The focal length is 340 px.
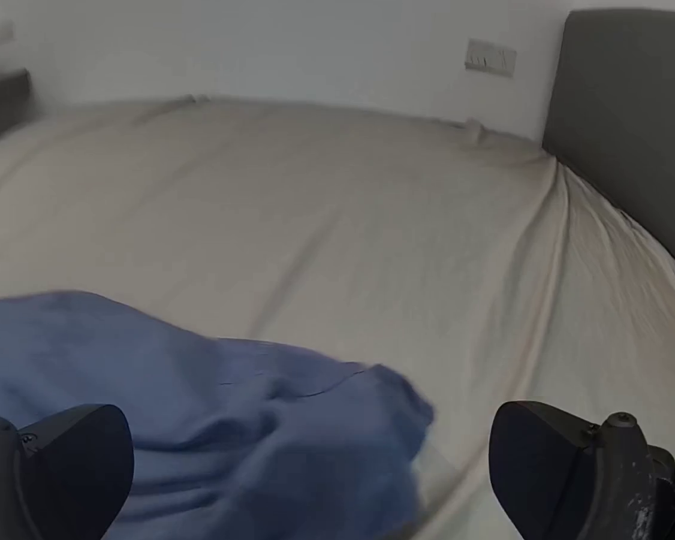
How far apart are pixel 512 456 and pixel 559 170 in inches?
37.70

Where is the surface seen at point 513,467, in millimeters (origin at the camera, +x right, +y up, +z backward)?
(48, -54, -75)

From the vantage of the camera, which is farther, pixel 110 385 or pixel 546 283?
pixel 546 283

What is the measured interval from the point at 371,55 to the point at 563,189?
71.1 centimetres

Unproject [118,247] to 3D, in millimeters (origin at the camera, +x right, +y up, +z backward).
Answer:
(-280, 24, -377)

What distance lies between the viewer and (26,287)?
0.29 metres

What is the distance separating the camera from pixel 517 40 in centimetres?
84.6

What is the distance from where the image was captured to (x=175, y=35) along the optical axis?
3.021ft

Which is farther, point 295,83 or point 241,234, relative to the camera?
point 295,83

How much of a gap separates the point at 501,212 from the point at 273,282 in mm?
408

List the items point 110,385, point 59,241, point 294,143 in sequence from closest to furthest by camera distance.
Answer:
point 110,385 < point 59,241 < point 294,143

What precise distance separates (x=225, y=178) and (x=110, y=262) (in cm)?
26.2

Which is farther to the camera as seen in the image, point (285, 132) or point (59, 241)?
point (285, 132)

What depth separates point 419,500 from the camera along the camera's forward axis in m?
0.20

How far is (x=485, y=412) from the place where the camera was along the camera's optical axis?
0.831ft

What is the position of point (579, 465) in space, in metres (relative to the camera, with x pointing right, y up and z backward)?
(0.050, -0.041, -0.052)

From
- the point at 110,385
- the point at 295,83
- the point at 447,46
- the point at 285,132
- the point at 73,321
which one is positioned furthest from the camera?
the point at 295,83

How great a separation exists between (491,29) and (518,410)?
119.3cm

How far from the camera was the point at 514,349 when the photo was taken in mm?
307

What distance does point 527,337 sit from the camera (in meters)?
0.32

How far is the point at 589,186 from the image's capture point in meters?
0.72

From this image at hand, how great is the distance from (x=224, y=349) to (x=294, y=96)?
3.352 feet

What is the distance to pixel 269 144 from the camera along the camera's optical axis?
70.4 cm
